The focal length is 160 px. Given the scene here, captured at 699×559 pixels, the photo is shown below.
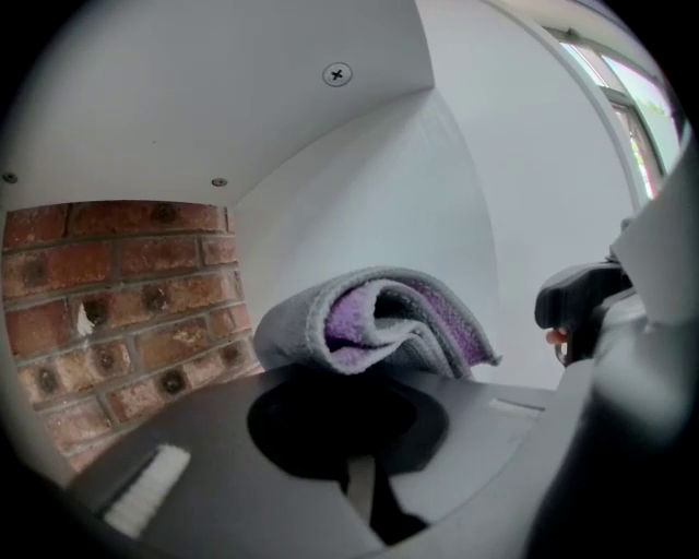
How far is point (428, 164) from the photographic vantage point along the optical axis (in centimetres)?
7.0

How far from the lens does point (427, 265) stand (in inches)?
3.14

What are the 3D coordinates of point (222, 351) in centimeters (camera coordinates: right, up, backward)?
(-19.7, -11.8, -21.3)

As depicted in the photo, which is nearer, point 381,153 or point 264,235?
point 381,153

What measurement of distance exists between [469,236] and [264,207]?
153mm

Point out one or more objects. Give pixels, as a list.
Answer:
- cloth [377,323]

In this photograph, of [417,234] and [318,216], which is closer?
[417,234]

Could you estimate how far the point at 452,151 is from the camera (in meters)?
0.063

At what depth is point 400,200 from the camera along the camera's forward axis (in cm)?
8.1

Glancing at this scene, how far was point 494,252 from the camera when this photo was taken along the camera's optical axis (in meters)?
0.063

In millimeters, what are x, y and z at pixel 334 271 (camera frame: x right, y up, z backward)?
(-7, 4, -106)

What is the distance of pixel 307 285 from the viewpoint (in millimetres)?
121

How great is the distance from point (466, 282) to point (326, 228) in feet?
0.287

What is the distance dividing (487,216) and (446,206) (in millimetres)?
21

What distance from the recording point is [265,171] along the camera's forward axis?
12.2 cm

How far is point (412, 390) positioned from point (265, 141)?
0.173 m

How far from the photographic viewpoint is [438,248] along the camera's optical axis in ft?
0.248

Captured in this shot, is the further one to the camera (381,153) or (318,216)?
(318,216)
